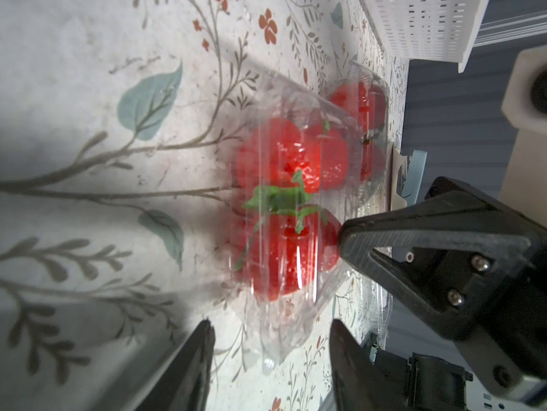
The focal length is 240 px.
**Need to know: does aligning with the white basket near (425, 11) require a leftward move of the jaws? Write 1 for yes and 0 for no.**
0

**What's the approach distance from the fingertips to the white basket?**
23.7cm

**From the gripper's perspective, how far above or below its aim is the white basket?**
13.1cm up

